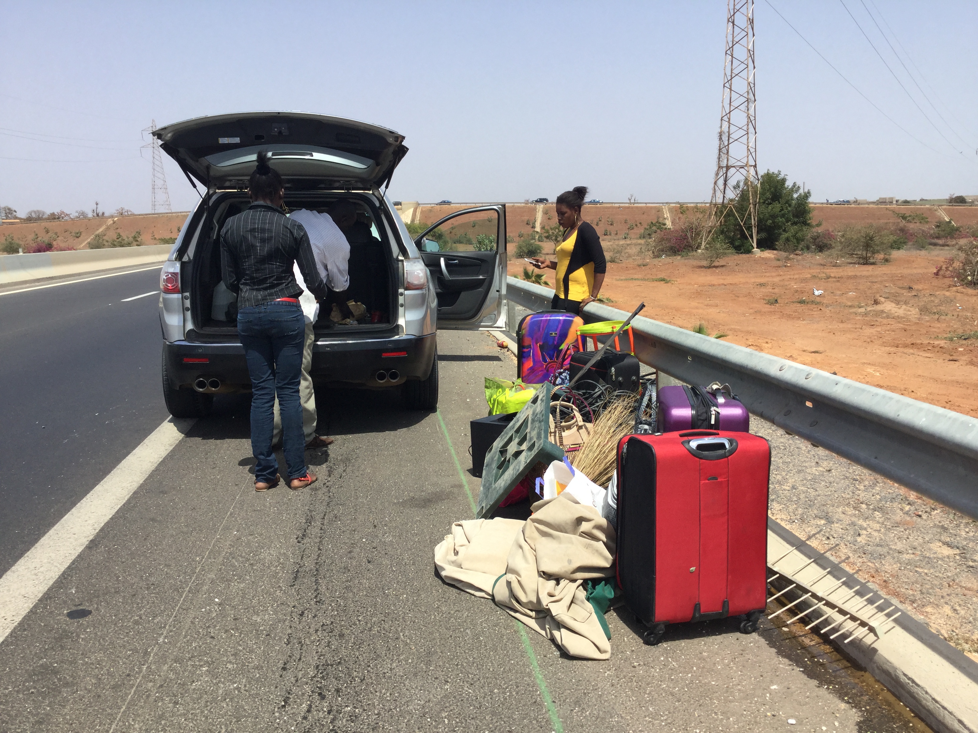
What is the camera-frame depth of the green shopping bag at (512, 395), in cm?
528.5
